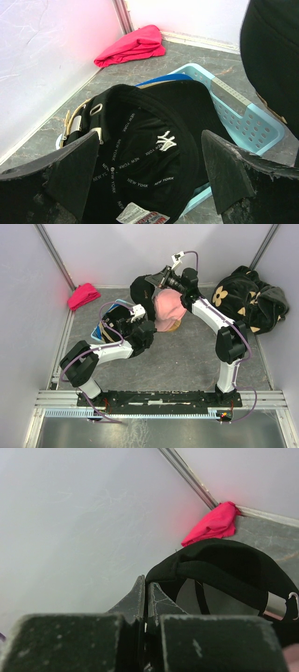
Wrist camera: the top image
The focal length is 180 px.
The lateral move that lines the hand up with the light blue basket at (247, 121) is 15.6 cm to the right.
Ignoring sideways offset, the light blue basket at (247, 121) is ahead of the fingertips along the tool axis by 9.1 cm.
